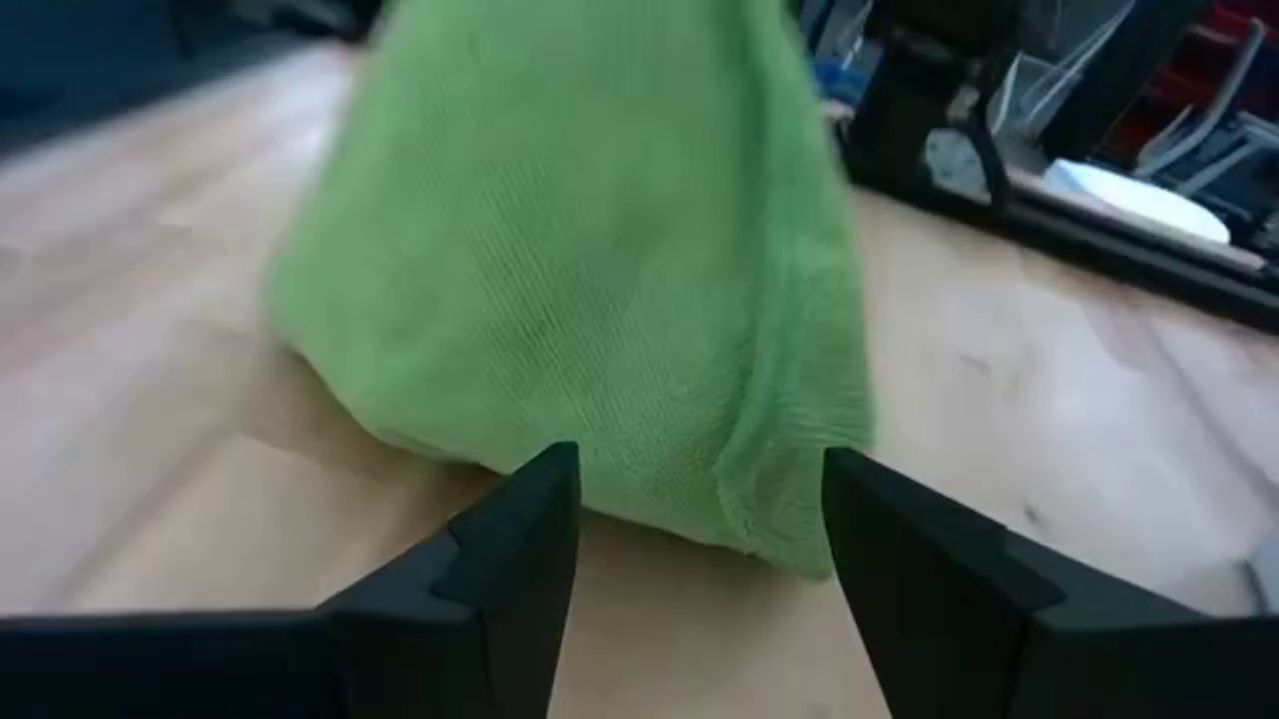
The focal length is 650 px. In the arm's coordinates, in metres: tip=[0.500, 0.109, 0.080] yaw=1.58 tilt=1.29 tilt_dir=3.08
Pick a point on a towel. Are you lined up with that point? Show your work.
Towel: at (580, 260)
Spot straight below the gripper: (607, 686)
Gap right in the picture ≈ -0.026 m
Gap up in the picture ≈ 0.057 m
Picture right, in the arm's axes = (cos(yaw), sin(yaw)) = (cos(1.58), sin(1.58)) = (-0.009, 1.000)
Picture up, in the arm's axes = (-sin(yaw), cos(yaw)) = (-1.000, -0.009)
Move = gap right · picture right + gap up · picture up = -0.026 · (-0.009, 1.000) + 0.057 · (-1.000, -0.009) = (-0.057, -0.027) m
Target = tip + move = (0.500, 0.109) + (-0.057, -0.027) = (0.443, 0.082) m
Length of the move = √((-0.057)² + (-0.027)²) = 0.063 m
Lined up (within 0.02 m)? 0.063 ≥ 0.02, so no
